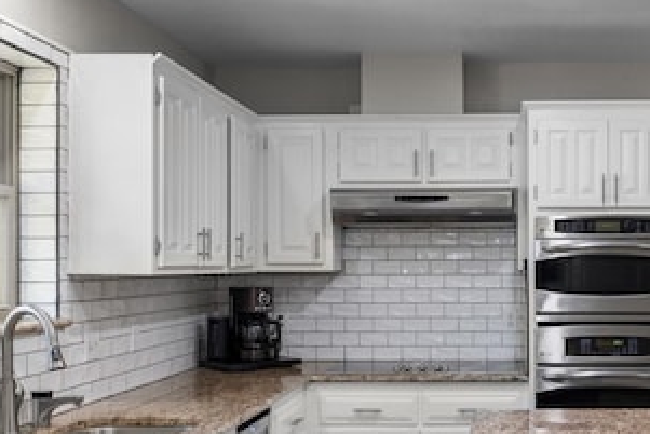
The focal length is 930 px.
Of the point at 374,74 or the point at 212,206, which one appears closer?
the point at 212,206

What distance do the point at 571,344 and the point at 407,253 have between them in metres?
1.15

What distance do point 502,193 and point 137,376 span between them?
6.31ft

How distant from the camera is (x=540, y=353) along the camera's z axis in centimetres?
423

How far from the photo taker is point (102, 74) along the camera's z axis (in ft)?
11.6

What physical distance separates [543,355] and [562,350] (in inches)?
3.7

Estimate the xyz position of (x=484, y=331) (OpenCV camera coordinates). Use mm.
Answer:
(864, 618, 4934)

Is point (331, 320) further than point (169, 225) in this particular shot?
Yes

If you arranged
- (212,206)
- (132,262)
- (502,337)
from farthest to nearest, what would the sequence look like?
(502,337), (212,206), (132,262)

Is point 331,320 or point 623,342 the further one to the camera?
point 331,320

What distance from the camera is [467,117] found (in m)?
4.65

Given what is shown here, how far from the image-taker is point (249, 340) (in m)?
4.74

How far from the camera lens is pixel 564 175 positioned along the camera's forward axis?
430 centimetres

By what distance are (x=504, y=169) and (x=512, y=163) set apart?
0.05 meters

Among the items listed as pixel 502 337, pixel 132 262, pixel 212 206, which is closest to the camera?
pixel 132 262

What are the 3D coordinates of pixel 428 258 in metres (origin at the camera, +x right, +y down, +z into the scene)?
(0.56, 0.22, 5.01)

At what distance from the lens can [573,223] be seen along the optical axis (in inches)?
168

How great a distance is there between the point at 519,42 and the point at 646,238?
119 centimetres

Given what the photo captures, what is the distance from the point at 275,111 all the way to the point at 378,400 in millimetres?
1840

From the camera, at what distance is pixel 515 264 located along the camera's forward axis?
4930mm

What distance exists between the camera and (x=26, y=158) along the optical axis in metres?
3.49

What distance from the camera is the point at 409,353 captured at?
196 inches

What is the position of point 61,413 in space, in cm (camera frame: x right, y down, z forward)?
(-88, 67, 327)
